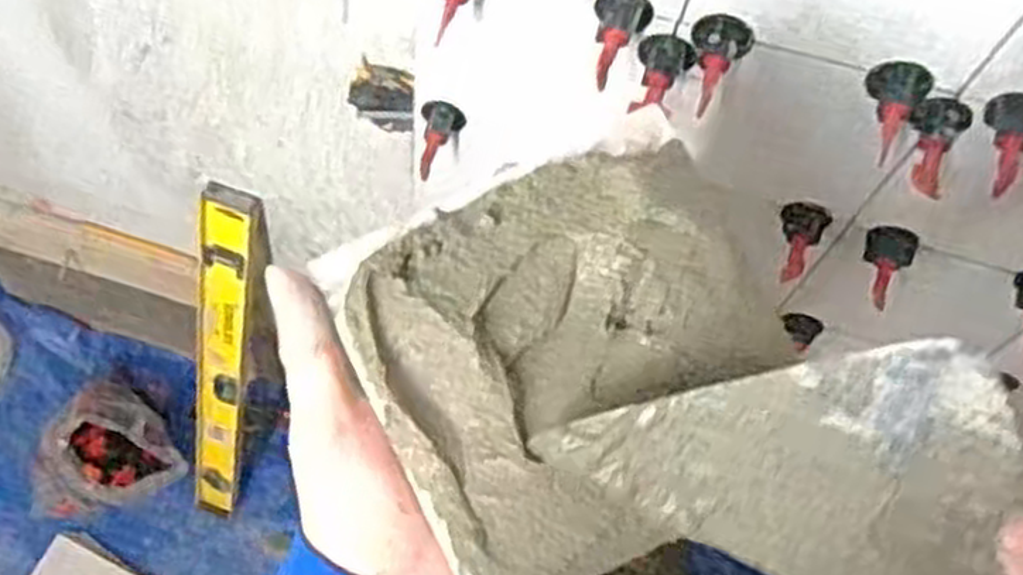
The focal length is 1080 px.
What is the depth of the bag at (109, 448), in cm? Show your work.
Opposite edges: (35, 467), (186, 467)
True size ~ 20.2 cm
Apparent size = 186 - 35 = 151 px
Depth = focal length * true size / apparent size = 1080 * 20.2 / 151 = 144.5 cm
